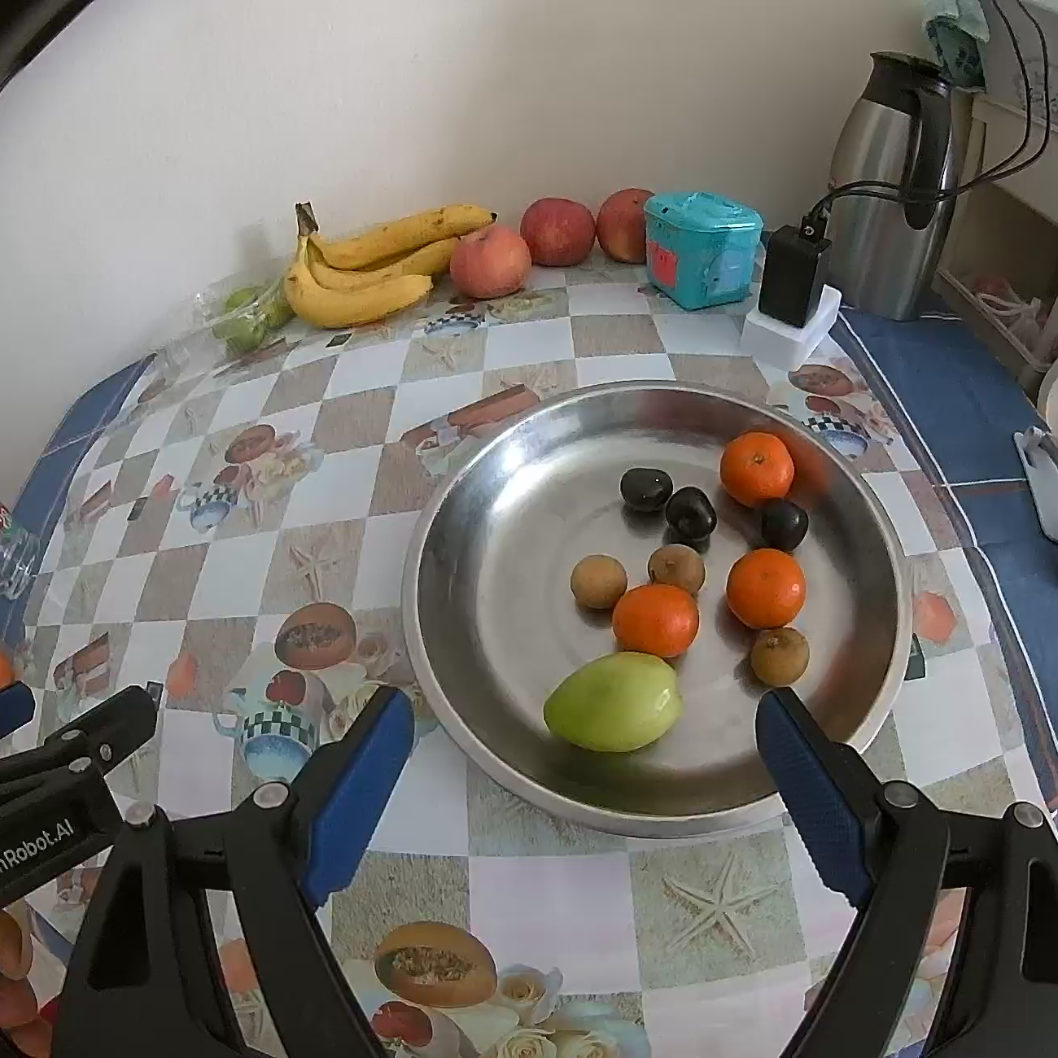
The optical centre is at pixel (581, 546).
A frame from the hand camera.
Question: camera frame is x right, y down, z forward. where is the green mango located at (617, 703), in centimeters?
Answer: (1.3, 5.3, 17.9)

